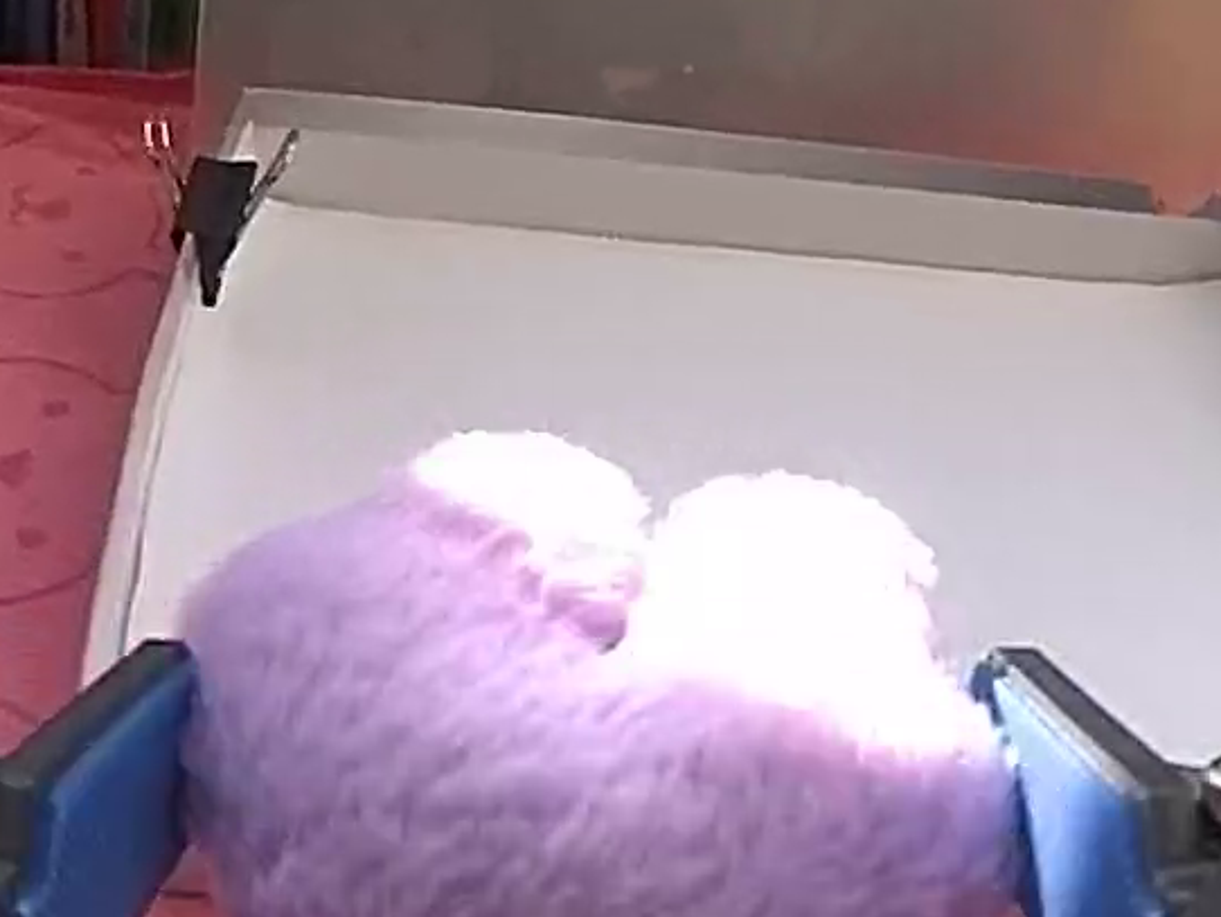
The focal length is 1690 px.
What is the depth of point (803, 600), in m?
0.138
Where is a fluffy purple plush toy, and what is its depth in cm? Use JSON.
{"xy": [591, 818], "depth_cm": 12.1}
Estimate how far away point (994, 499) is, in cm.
37.8
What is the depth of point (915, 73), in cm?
49.0
